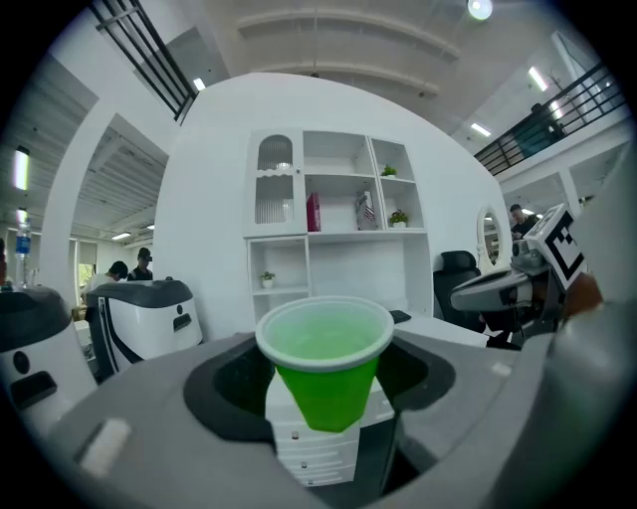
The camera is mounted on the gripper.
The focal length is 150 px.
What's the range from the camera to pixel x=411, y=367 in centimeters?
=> The depth is 6.3 cm.
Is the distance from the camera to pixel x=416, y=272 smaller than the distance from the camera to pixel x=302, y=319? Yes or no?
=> no
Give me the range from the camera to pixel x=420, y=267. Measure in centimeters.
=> Roughly 82.9 cm.
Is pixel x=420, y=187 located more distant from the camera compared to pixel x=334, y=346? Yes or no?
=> yes
